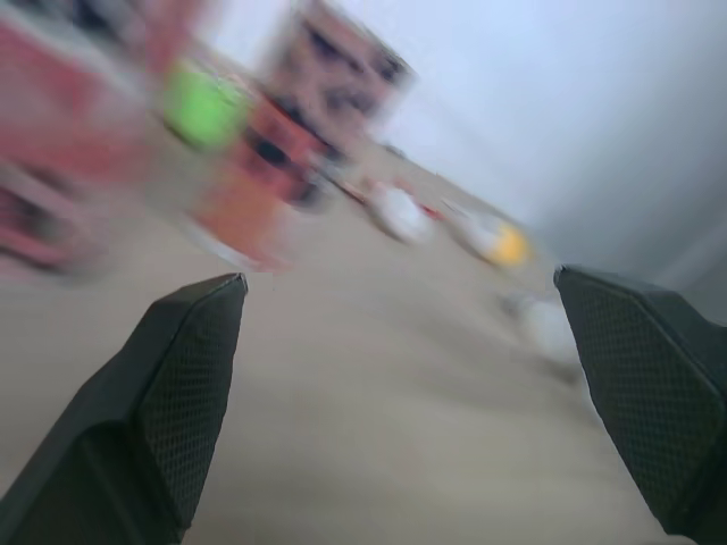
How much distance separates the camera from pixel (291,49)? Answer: 22.2 cm
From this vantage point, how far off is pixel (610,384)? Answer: 8.0 cm
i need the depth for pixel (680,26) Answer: 81.8 cm
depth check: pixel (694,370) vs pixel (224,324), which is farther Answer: pixel (224,324)
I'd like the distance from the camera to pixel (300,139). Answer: 23.4 cm
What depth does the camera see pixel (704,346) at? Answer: 6.3 cm
